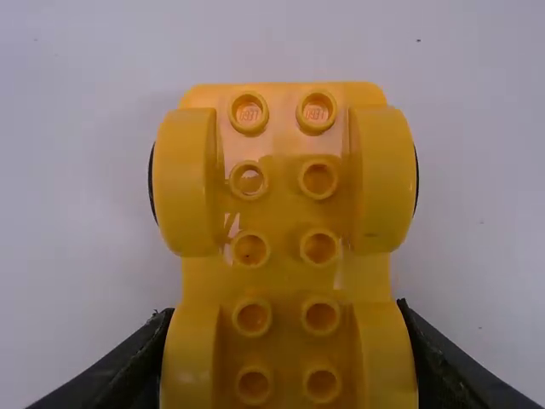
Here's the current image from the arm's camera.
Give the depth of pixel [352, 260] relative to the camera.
roughly 84 millimetres
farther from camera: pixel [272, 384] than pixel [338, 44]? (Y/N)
N
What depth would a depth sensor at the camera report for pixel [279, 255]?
roughly 82 millimetres
